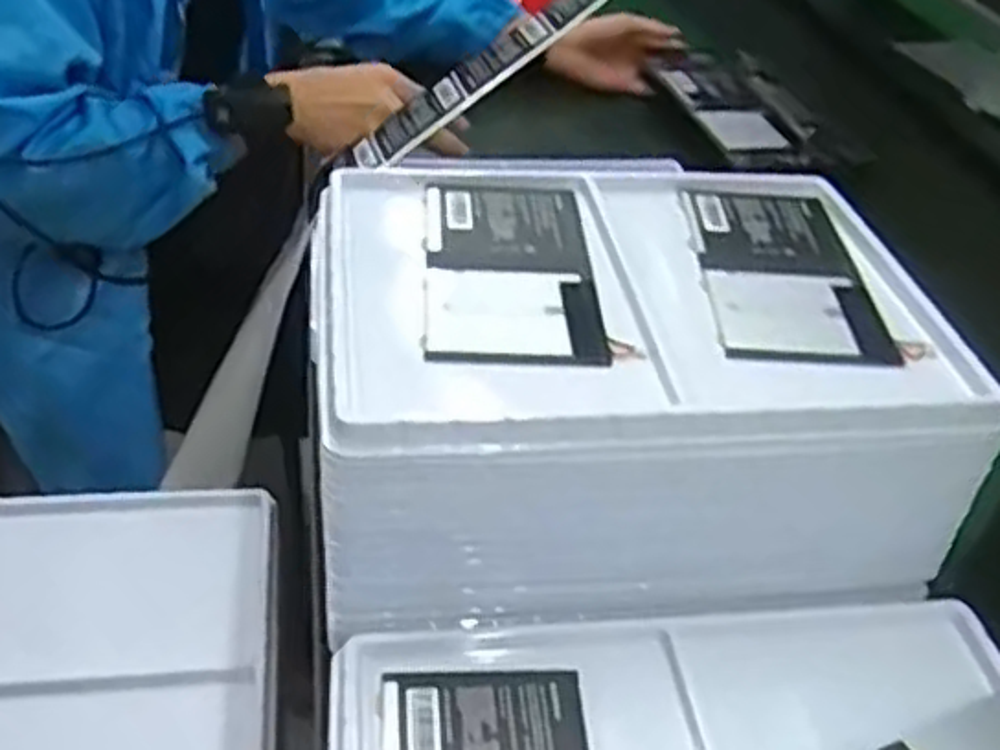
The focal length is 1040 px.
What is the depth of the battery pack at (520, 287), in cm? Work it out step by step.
Edge pixels: (424, 353), (642, 353)
Physical span ≈ 12.0 cm
Span in pixels = 642 − 424 = 218 px
Distance from the camera = focal length × physical span / span in pixels = 1040 × 12.0 / 218 = 57.2 cm
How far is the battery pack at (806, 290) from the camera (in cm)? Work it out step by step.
Edge pixels: (683, 194), (929, 353)
Physical span ≈ 16.8 cm
Span in pixels = √((929 − 683)² + (353 − 194)²) = 293 px
Distance from the camera = focal length × physical span / span in pixels = 1040 × 16.8 / 293 = 59.6 cm
